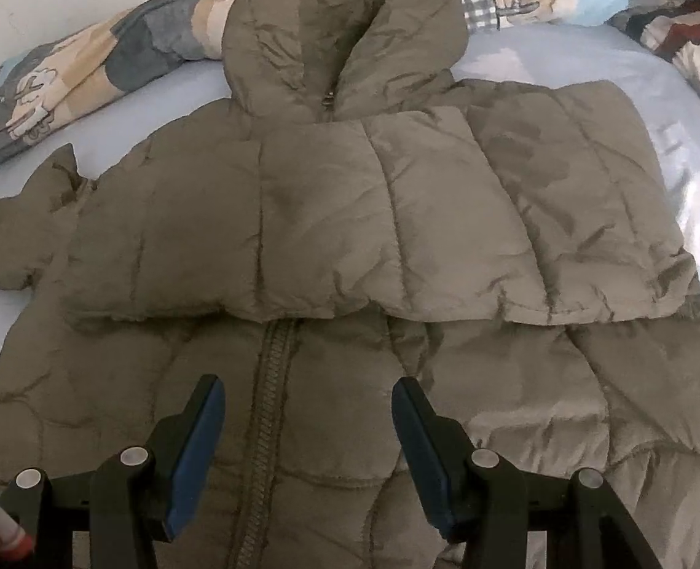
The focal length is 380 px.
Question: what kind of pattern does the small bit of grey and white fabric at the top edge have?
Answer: it has a checked pattern.

Question: From where this photo was taken, how far away is pixel column 142, row 125 (cm)?
Answer: 43.1 cm

Question: In this picture, how far from the camera is pixel column 109, row 37 (cm)?
Answer: 43.7 cm

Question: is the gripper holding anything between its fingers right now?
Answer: no, it's open and empty

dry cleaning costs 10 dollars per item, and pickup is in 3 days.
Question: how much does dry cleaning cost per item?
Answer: 10 dollars

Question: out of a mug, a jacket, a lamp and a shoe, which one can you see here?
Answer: jacket

Question: If I'm looking through this camera, how far away is pixel column 581, row 442 (cm)?
Answer: 13.2 cm

